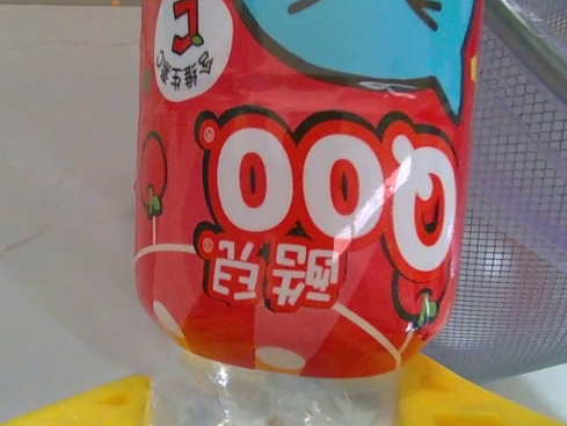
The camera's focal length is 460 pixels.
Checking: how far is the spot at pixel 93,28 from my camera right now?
approximately 48.8 cm

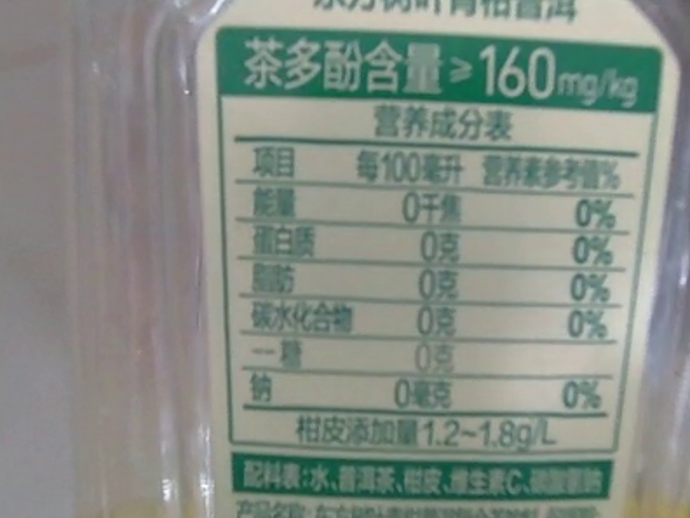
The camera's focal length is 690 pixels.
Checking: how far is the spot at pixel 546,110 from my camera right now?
approximately 5.8 cm

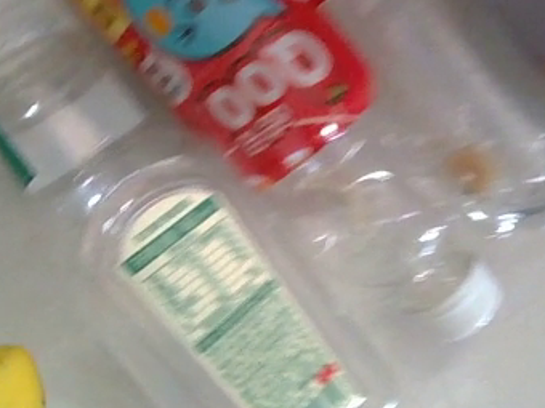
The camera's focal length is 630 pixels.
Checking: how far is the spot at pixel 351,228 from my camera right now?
approximately 24.5 cm

